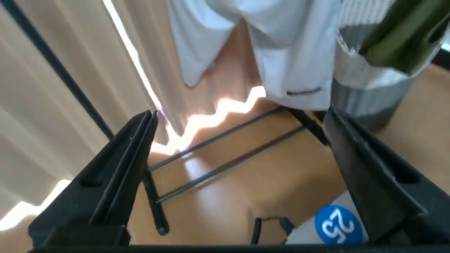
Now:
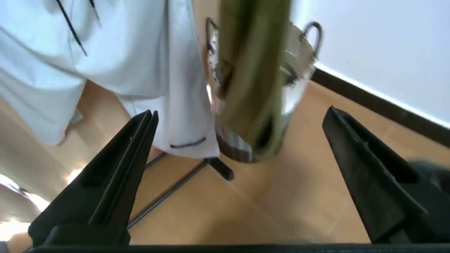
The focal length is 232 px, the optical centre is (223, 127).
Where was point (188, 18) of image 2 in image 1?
out of view
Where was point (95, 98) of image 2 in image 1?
[224, 52]
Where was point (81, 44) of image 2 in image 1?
out of view
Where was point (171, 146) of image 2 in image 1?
[287, 93]
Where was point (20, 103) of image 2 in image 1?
[184, 42]
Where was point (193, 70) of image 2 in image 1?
[333, 14]
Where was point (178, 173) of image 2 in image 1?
[278, 131]
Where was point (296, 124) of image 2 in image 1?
[408, 107]
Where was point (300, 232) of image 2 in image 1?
hidden
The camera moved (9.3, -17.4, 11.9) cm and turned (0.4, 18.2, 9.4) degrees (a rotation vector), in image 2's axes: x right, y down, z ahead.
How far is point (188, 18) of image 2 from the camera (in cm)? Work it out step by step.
Match in image 1: out of view, so can't triangulate
Estimated depth ≈ 40.1 cm
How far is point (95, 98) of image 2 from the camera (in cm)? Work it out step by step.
Match in image 1: (224, 52)
Lens distortion: small
Without the rotation = (224, 52) rotated by (-0.4, -18.2, -9.4) degrees = (135, 57)
Disparity in y = 57 - 98 = -41 px
Pixels from centre = 57 - 127 = -70 px
Depth = (focal length × move down - pixels from centre × move ahead) / disparity = (232 × (-17.4) - (-70) × 11.9) / (-41) = (-4036.8 - (-833)) / (-41) = -3203.8 / (-41) = 78.1 cm
